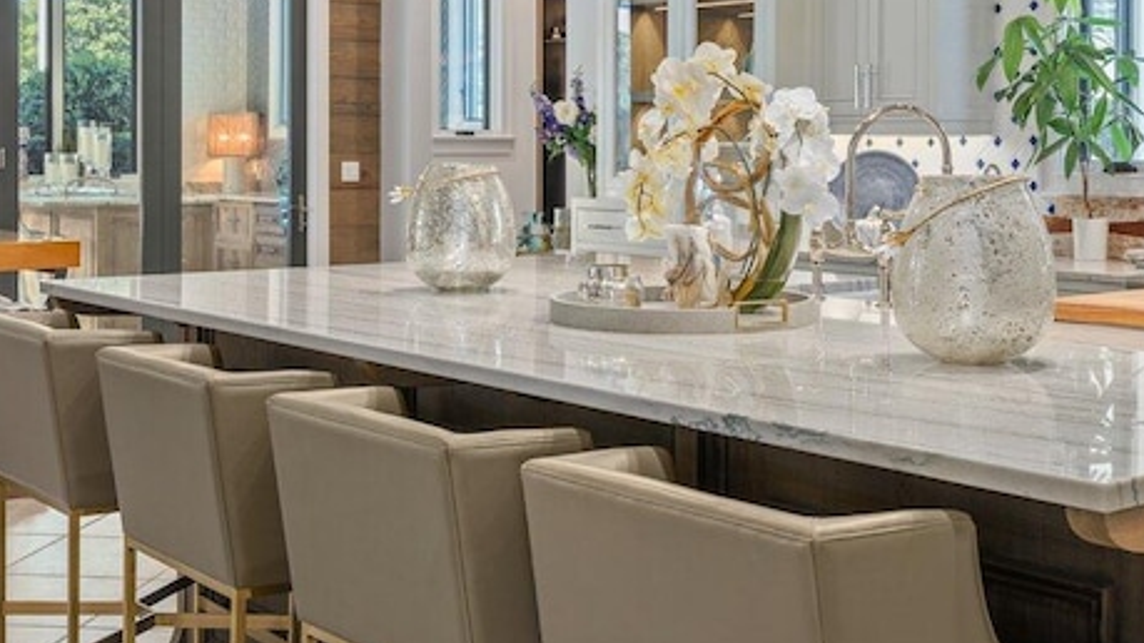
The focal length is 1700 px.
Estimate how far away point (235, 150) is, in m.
8.26
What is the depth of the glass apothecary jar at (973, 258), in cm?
216.0
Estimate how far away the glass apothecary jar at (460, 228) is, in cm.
314.5
